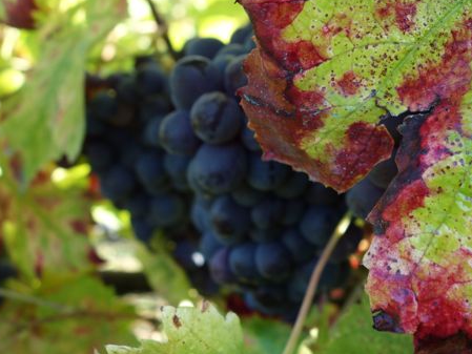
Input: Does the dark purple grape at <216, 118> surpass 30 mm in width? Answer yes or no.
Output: No
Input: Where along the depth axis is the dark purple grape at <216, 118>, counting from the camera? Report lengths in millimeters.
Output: The dark purple grape at <216, 118> sits about 344 mm away.
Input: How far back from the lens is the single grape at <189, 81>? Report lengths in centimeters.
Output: The depth is 35 cm.
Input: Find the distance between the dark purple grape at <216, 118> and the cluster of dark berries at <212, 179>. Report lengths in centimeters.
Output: Just about 2 cm.
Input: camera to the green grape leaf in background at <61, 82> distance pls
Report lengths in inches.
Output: It's 15 in away.
